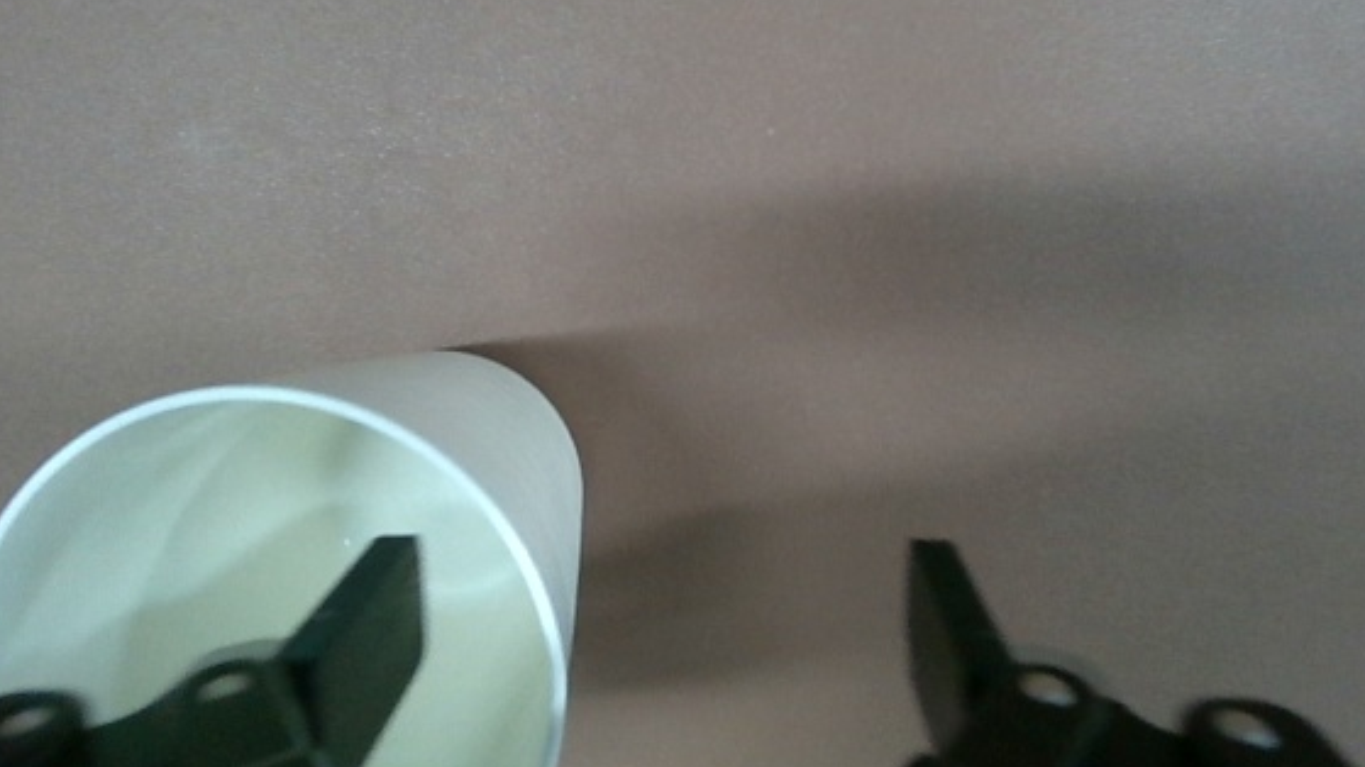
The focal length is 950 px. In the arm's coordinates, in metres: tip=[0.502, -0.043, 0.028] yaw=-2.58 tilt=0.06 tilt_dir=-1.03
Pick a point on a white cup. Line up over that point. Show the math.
White cup: pixel (196, 521)
Going straight down, the gripper lands at: (674, 534)
Offset right in the image ≈ -0.077 m
Offset up in the image ≈ 0.018 m
Image right, in the arm's axes = (cos(yaw), sin(yaw)) = (cos(-2.58), sin(-2.58)) = (-0.846, -0.533)
Image up, in the arm's axes = (-sin(yaw), cos(yaw)) = (0.533, -0.846)
Move = offset right * image right + offset up * image up = -0.077 * (-0.846, -0.533) + 0.018 * (0.533, -0.846) = (0.075, 0.026) m
Goal = tip + move = (0.502, -0.043) + (0.075, 0.026) = (0.577, -0.017) m
Length of the move = sqrt(0.075^2 + 0.026^2) = 0.079 m
Lined up before moving (within 0.02 m)? 0.079 >= 0.02, so no
